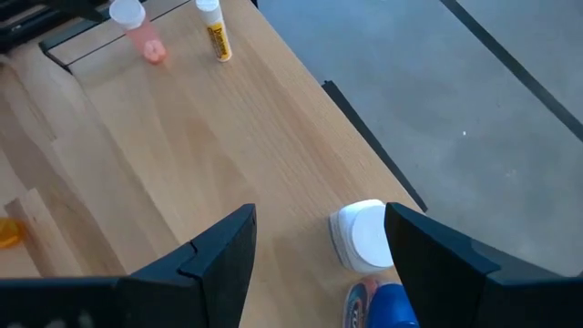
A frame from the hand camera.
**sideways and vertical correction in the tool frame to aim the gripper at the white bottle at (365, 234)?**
right 3.3 centimetres and down 5.1 centimetres

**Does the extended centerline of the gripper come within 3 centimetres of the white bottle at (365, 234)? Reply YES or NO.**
NO

